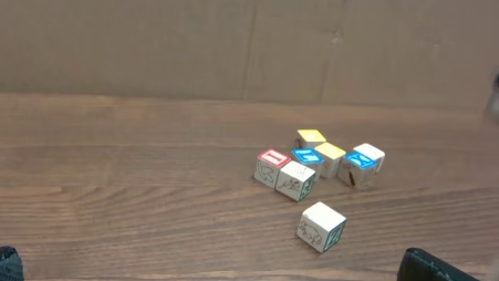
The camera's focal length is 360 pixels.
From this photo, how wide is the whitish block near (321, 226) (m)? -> approximately 0.043 m
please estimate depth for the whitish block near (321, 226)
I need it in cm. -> approximately 32.7 cm
